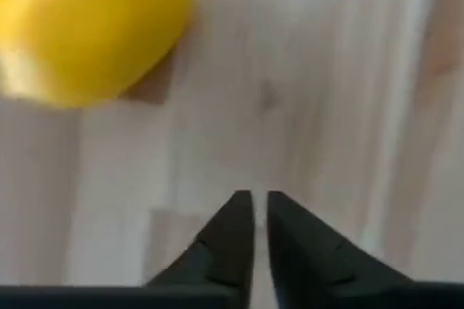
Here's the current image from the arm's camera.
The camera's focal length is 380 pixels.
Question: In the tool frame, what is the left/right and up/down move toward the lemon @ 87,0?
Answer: 4.8 cm left, 5.7 cm up

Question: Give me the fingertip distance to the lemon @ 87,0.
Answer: 7.6 cm

